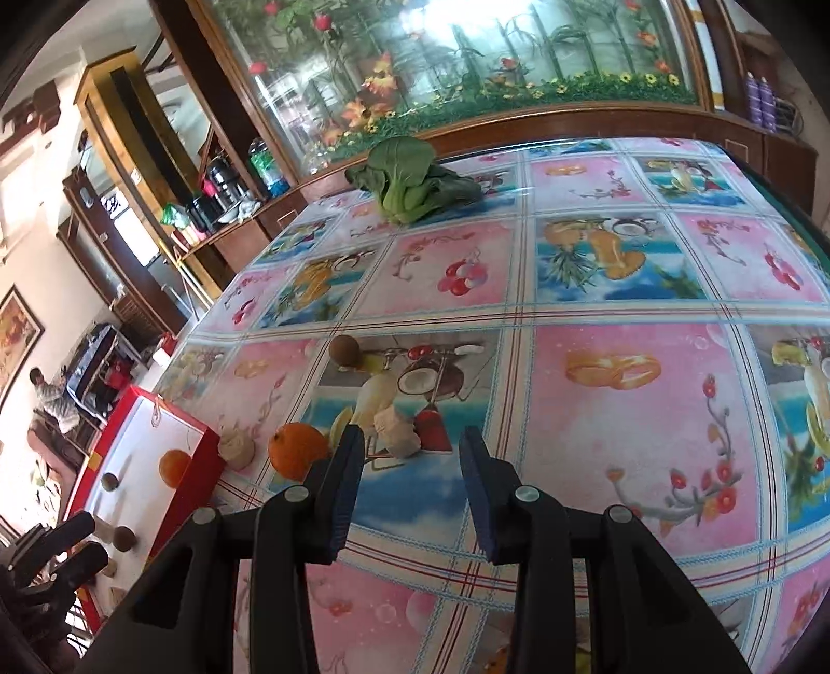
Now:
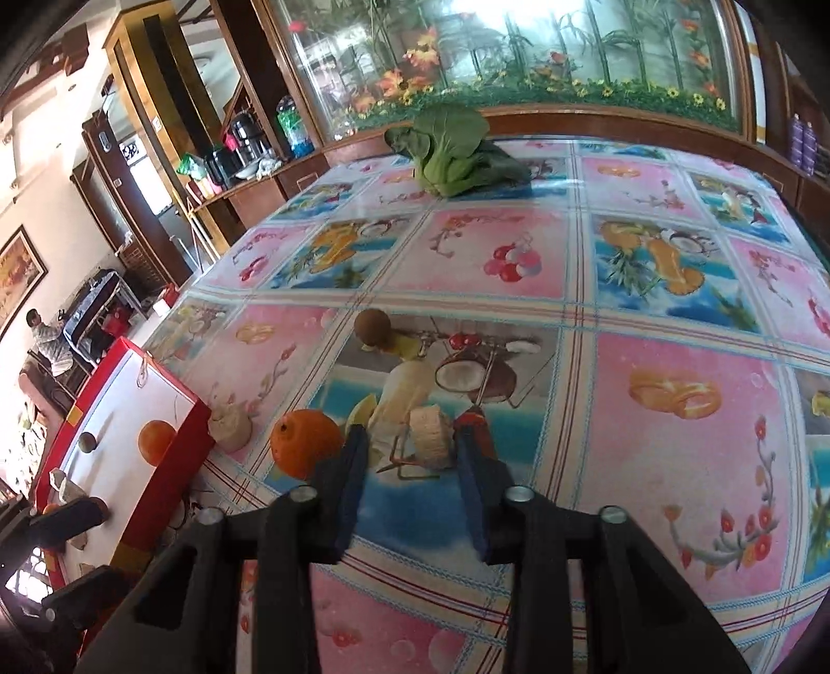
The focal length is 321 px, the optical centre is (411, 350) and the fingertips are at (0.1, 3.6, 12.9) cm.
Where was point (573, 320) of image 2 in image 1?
[513, 320]
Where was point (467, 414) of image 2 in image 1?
[424, 412]
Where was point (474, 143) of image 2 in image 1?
[423, 171]
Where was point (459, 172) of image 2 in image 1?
[415, 200]
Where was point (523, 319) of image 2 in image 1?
[469, 326]
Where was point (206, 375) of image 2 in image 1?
[213, 409]
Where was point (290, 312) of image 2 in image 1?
[279, 347]
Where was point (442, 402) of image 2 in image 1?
[403, 404]
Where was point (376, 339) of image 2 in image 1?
[349, 360]
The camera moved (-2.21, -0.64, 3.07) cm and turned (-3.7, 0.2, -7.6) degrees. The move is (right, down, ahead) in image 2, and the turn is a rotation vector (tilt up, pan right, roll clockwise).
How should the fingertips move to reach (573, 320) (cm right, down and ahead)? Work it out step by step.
In image 1: (513, 320)
Lens distortion: too large to triangulate
Depth ≈ 15.4 cm
Right of the camera ≈ 8.6 cm
Down from the camera ≈ -1.6 cm
From the fingertips = (right, down, depth) − fingertips = (8.6, -1.6, 15.4) − (0.1, 3.6, 12.9) = (8.5, -5.2, 2.5) cm
Would closing now pinch that exact spot? no
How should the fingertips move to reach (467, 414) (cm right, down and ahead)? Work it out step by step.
In image 1: (424, 412)
Lens distortion: small
Without the rotation = (424, 412) rotated by (3.7, -0.2, 7.6) degrees = (416, 392)
Parallax in x = 416 − 467 = -51 px
Pixels from centre = 416 − 411 = 5 px
Depth = (focal length × move right − pixels from centre × move ahead) / parallax = (321 × (-2.21) − 5 × 3.07) / (-51) = (-709.41 − 15.35) / (-51) = -724.76 / (-51) = 14.2 cm
Right of the camera = (x − centre x) × depth / focal length = (467 − 411) × 14.2 / 321 = 2.5 cm
Down from the camera = (y − centre y) × depth / focal length = (414 − 350) × 14.2 / 321 = 2.8 cm
From the fingertips = (right, down, depth) − fingertips = (2.5, 2.8, 14.2) − (0.1, 3.6, 12.9) = (2.4, -0.8, 1.3) cm
Would closing now pinch that exact spot? maybe
